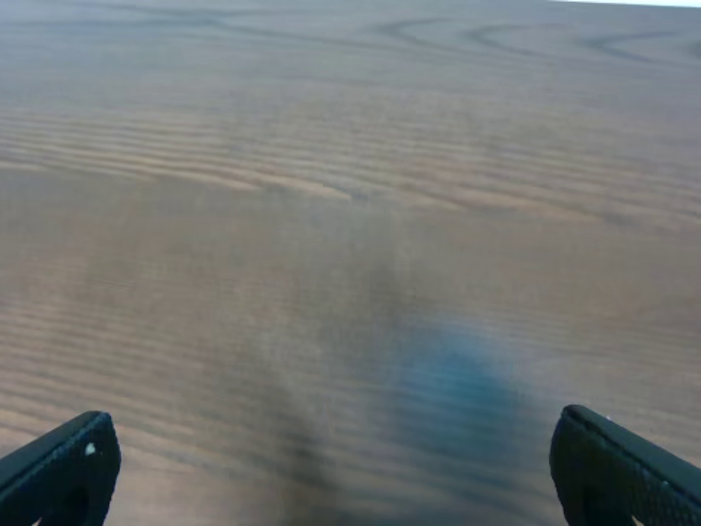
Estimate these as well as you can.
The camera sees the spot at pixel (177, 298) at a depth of 0.260 m.
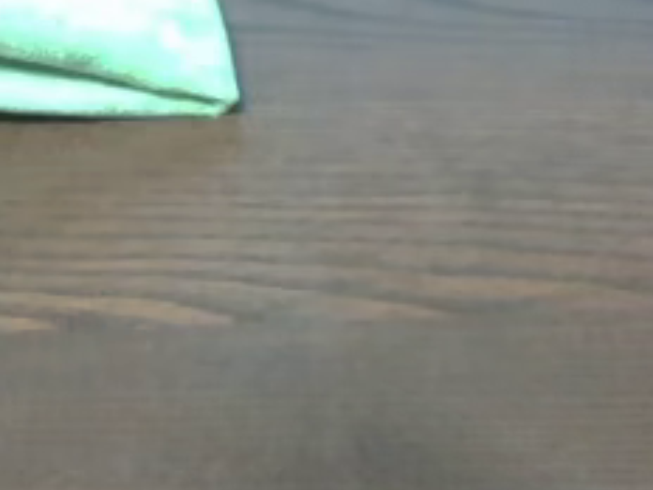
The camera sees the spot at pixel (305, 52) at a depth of 0.467 m.
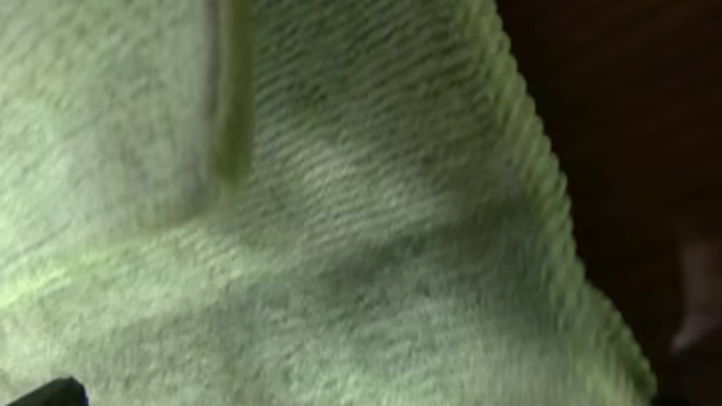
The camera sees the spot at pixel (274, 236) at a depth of 0.115 m.
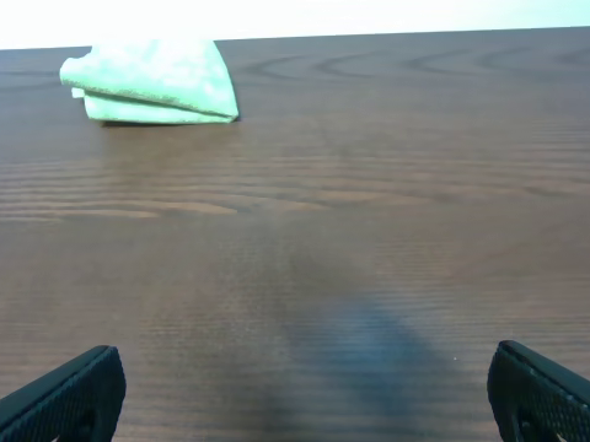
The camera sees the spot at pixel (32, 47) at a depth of 0.573 m.
